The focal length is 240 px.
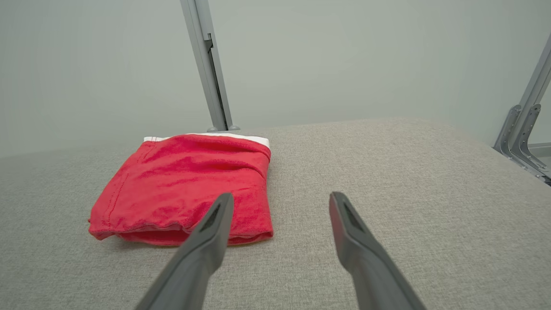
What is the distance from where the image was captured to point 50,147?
2.716 feet

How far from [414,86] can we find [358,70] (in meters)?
0.194

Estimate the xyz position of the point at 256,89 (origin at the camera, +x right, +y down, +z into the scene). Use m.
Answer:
(-0.057, -0.198, 0.757)

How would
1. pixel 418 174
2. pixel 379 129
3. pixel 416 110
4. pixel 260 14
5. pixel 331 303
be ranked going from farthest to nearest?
pixel 416 110
pixel 260 14
pixel 379 129
pixel 418 174
pixel 331 303

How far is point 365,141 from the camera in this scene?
1.209 ft

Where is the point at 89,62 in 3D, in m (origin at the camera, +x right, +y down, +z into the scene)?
(-0.538, -0.267, 0.702)

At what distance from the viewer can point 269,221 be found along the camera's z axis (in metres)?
0.205

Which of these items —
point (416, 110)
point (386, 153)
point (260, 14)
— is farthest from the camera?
point (416, 110)

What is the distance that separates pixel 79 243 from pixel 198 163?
0.449ft

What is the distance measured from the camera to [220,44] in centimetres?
69.3

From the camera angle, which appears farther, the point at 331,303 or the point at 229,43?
the point at 229,43

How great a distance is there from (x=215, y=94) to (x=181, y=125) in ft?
0.521

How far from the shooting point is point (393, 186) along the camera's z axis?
26.1 centimetres

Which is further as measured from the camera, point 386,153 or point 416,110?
point 416,110

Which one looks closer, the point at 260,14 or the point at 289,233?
the point at 289,233

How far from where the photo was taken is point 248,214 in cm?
20.0

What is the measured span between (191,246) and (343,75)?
0.754 meters

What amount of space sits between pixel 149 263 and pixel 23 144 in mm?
1011

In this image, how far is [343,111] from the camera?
0.797 metres

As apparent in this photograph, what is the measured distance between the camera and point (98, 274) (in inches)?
7.41

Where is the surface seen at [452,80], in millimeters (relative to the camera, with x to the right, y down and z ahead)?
(554, -233, 754)

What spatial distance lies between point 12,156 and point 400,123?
2.440ft

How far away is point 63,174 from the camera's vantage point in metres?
0.343
